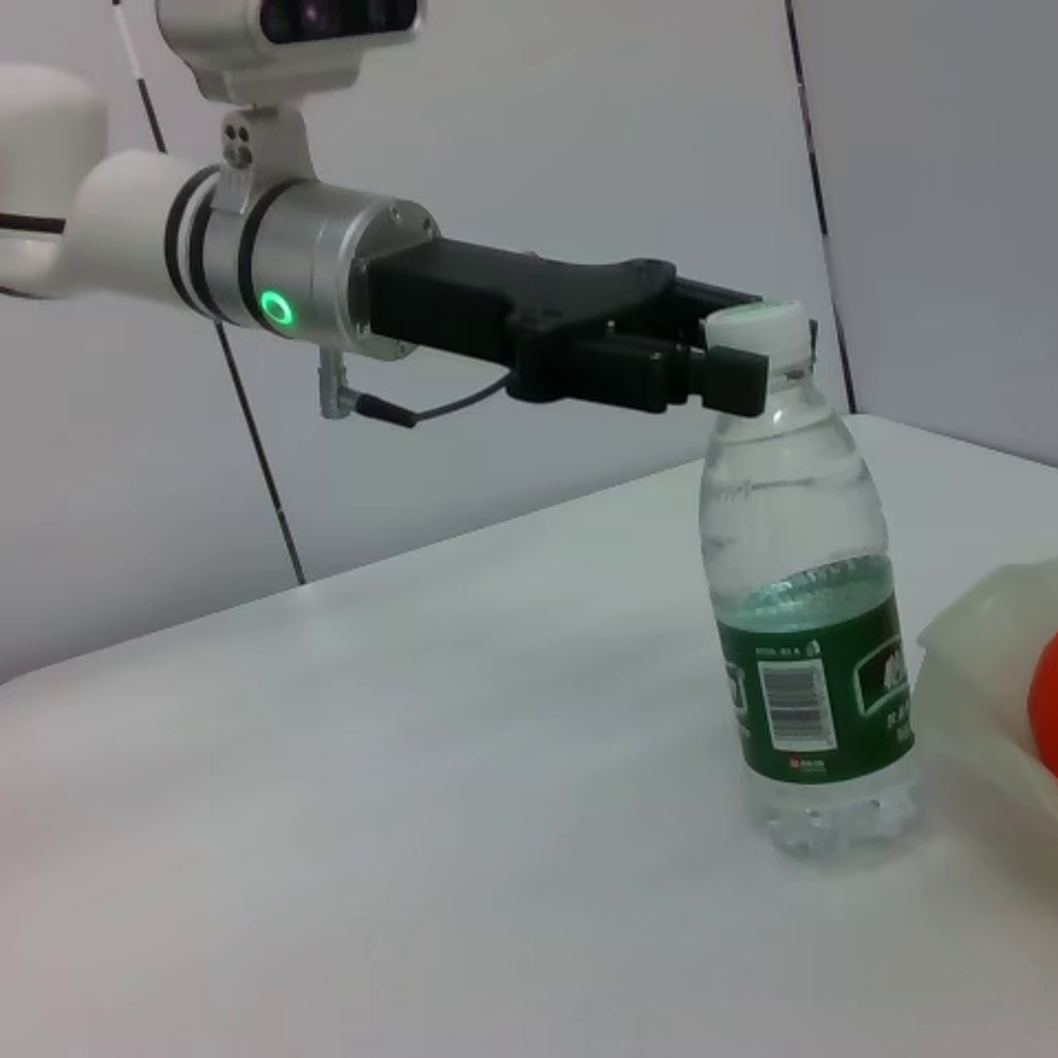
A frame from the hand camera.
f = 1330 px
Any idea how wide the bottle at pixel [792, 508] is, in millimeters?
=> A gripper closing on the bottle at pixel [792, 508] needs an opening of about 59 mm.
What is the real-world size of the bottle at pixel [792, 508] at its longest, in millimeters?
=> At full length, the bottle at pixel [792, 508] measures close to 184 mm.
How far from the camera would you say the bottle at pixel [792, 508] is, in millimeters?
=> The bottle at pixel [792, 508] appears at a camera distance of 425 mm.
